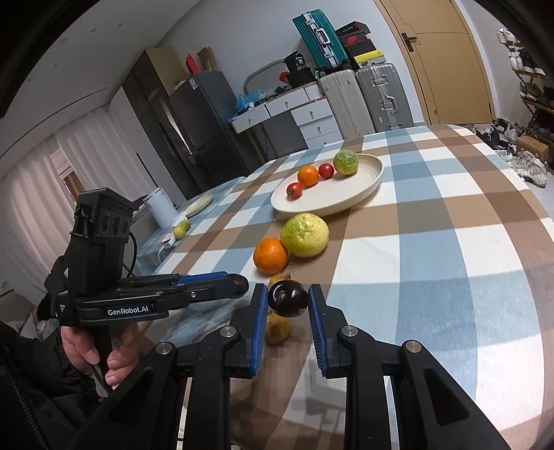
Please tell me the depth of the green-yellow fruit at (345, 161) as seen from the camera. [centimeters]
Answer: Approximately 33.7 centimeters.
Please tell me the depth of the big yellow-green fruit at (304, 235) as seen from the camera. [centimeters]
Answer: Approximately 21.8 centimeters.
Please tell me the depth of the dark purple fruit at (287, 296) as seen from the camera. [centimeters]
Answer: Approximately 11.7 centimeters.
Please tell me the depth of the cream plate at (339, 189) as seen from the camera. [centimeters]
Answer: Approximately 33.6 centimeters.
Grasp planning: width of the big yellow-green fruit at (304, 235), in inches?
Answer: 1.9 inches
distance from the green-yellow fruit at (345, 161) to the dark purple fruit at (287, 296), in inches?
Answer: roughly 11.5 inches
